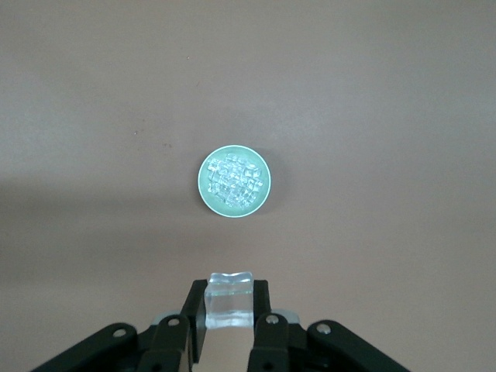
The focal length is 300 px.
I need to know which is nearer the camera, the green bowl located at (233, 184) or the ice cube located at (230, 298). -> The ice cube
